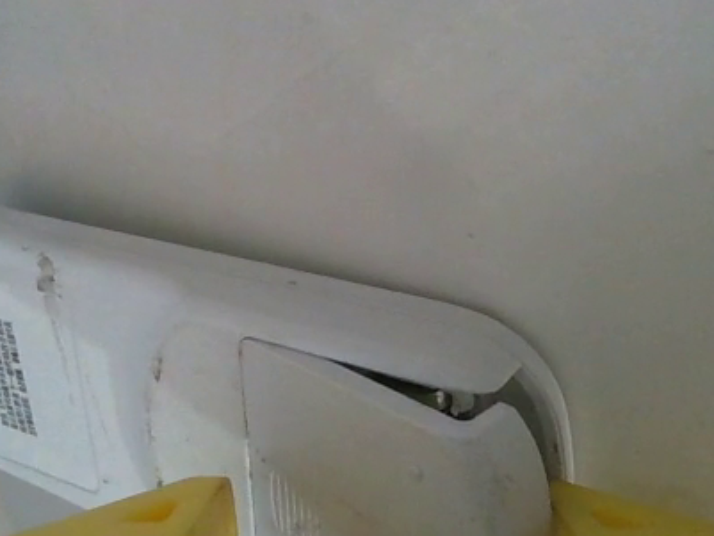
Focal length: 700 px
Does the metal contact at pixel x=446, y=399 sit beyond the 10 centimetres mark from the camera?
no
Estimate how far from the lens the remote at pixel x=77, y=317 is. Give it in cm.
roughly 11.5 centimetres
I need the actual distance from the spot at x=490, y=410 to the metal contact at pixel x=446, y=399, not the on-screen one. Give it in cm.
roughly 0.6 centimetres
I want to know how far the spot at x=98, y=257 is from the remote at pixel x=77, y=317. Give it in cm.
roughly 1.1 centimetres
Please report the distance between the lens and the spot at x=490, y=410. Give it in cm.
roughly 8.2 centimetres
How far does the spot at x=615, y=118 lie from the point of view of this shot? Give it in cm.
roughly 7.5 centimetres
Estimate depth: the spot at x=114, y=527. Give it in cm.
roughly 7.7 centimetres
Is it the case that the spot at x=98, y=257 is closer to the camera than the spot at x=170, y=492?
no
